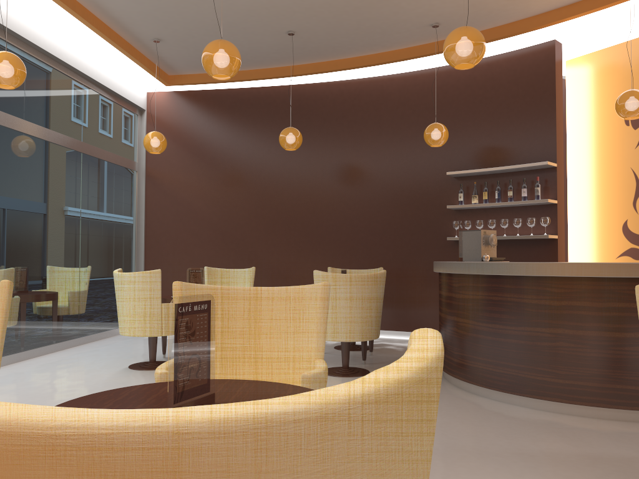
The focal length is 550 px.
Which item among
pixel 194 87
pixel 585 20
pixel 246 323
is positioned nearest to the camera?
pixel 246 323

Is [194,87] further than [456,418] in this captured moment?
Yes

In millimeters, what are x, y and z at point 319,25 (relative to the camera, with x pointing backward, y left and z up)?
(-6816, -4, 2640)

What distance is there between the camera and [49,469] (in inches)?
18.3

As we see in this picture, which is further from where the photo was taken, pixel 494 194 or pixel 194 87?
pixel 194 87

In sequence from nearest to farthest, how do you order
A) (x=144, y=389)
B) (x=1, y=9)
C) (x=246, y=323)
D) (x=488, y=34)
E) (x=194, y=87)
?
(x=144, y=389)
(x=246, y=323)
(x=1, y=9)
(x=488, y=34)
(x=194, y=87)

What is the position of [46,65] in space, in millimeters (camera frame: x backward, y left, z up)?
(-6483, 3198, 2043)

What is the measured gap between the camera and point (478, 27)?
6858mm

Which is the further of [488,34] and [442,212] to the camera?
[442,212]

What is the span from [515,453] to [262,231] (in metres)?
5.86

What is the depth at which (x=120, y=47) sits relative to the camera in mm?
7172

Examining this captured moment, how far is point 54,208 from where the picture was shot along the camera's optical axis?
6.63 m

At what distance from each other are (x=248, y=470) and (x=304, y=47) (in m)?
7.56

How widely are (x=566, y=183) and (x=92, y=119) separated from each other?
680cm

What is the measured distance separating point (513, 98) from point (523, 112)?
9.6 inches

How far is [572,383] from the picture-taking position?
156 inches

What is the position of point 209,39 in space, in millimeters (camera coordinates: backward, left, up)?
(-7265, 1446, 2626)

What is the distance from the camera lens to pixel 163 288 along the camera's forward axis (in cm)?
874

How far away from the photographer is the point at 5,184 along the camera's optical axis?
5.80m

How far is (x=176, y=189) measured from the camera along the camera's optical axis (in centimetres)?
877

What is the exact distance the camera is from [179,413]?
1.61 ft

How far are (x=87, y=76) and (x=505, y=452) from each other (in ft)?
21.9

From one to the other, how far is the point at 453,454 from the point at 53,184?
557 centimetres
